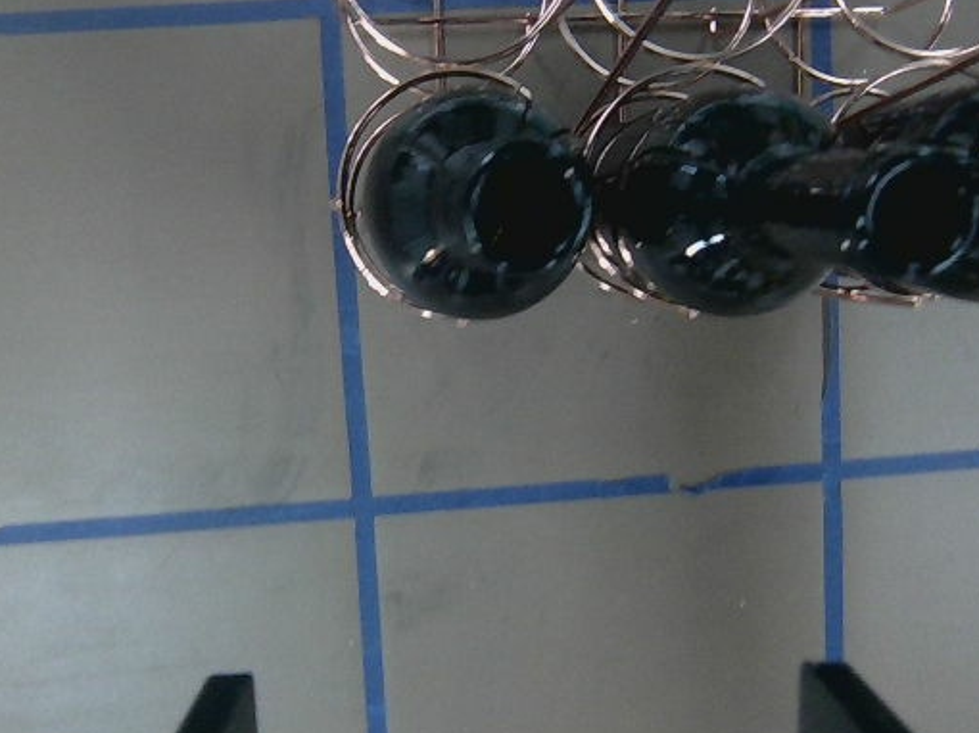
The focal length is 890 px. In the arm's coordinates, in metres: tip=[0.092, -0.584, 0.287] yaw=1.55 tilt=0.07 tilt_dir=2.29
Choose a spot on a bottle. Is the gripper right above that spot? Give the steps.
Bottle: at (475, 223)
Going straight down, the gripper lands at: (453, 451)
Error right in the picture ≈ -0.006 m, ignoring height (the point only appears right of the landing spot because of the viewpoint)
Error up in the picture ≈ 0.085 m
Picture right, in the arm's axes = (cos(yaw), sin(yaw)) = (cos(1.55), sin(1.55)) = (0.021, 1.000)
Picture up, in the arm's axes = (-sin(yaw), cos(yaw)) = (-1.000, 0.021)
Move = error right × picture right + error up × picture up = -0.006 × (0.021, 1.000) + 0.085 × (-1.000, 0.021) = (-0.085, -0.004) m
Target = tip + move = (0.092, -0.584) + (-0.085, -0.004) = (0.007, -0.588) m
Length of the move = √((-0.085)² + (-0.004)²) = 0.085 m
Lined up (within 0.02 m)? 0.085 ≥ 0.02, so no
